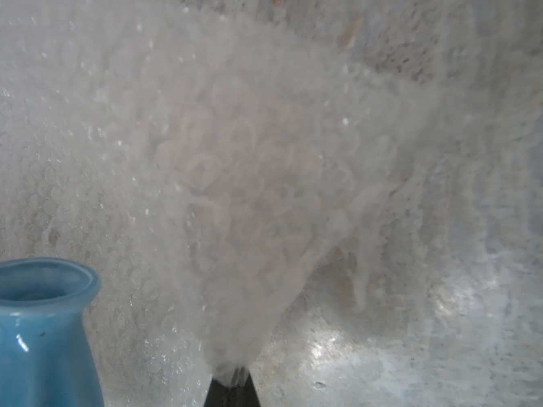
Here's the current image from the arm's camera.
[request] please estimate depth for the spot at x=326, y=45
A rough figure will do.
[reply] 4 in
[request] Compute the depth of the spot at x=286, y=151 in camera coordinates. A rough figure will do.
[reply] 4 in
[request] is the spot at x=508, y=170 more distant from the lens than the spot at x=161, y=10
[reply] no
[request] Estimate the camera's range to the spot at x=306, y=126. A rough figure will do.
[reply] 4 in
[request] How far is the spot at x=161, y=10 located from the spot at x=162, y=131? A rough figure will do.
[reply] 2 in
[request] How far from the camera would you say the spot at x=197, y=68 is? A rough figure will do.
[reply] 4 in
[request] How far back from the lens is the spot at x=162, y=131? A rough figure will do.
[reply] 5 in
